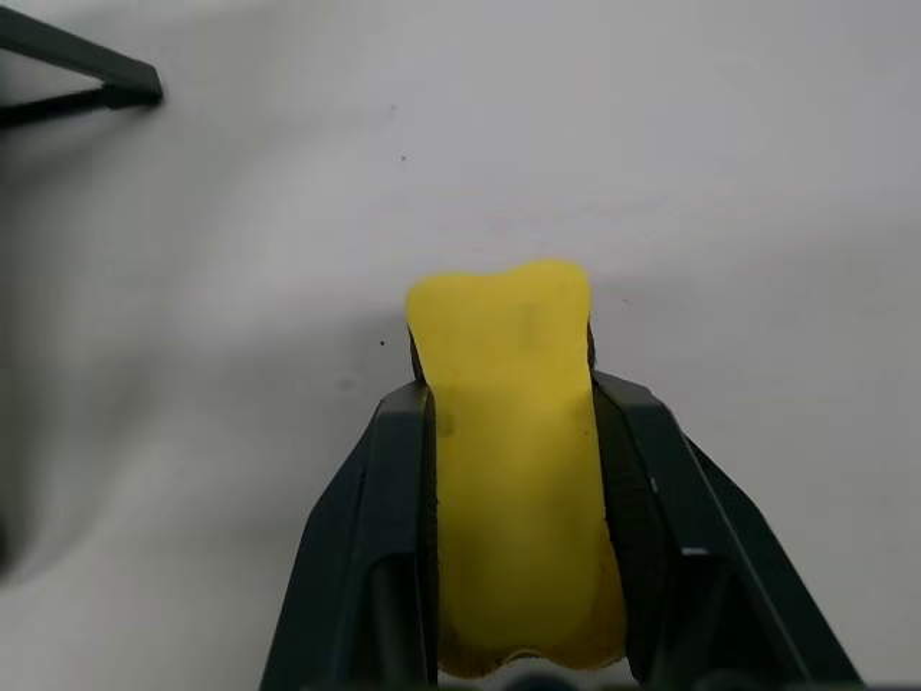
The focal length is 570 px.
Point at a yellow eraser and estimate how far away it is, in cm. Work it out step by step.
Pixel: (508, 418)
Opposite edges: (498, 274), (534, 653)
Apparent size = sqrt((534 - 498)^2 + (653 - 274)^2) = 381 px
Physical size ≈ 6.4 cm
Distance from the camera = focal length * physical size / apparent size = 570 * 6.4 / 381 = 9.6 cm
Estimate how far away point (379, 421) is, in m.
0.079
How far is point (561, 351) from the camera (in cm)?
9.6
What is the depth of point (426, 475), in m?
0.072
